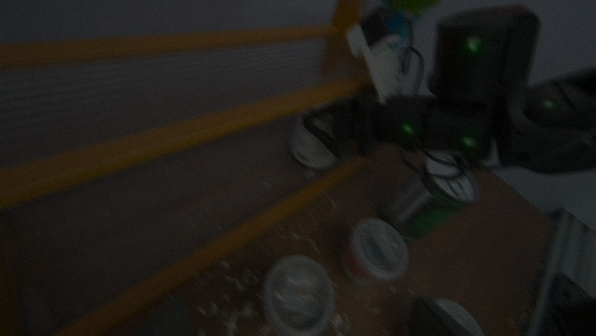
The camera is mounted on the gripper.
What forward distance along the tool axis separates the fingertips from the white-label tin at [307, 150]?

27.9 cm

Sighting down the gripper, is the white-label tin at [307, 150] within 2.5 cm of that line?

nope

